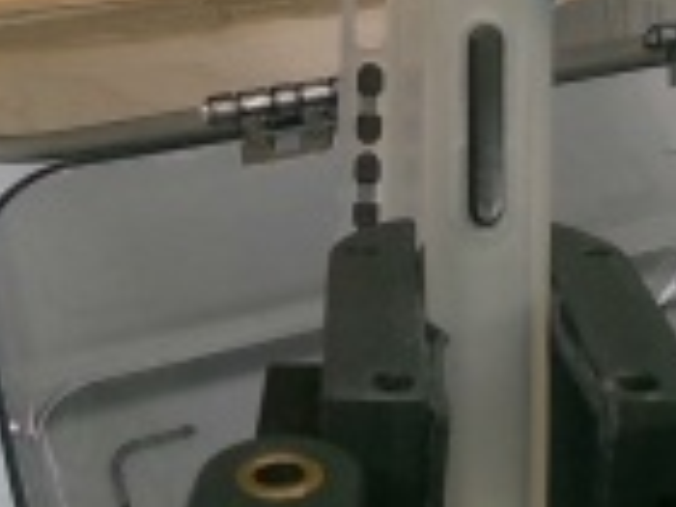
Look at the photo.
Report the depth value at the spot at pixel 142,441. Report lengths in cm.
26.6 centimeters.

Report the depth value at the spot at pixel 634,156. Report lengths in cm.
27.7 centimeters.

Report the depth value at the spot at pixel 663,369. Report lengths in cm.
7.9 centimeters.

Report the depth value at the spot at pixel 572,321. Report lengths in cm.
8.8 centimeters.

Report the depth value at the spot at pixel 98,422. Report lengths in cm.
26.6 centimeters.

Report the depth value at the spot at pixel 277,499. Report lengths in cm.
7.0 centimeters.

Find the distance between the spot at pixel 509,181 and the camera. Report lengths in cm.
8.7 centimeters.

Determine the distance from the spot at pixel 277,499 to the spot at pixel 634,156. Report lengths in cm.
22.6 centimeters.

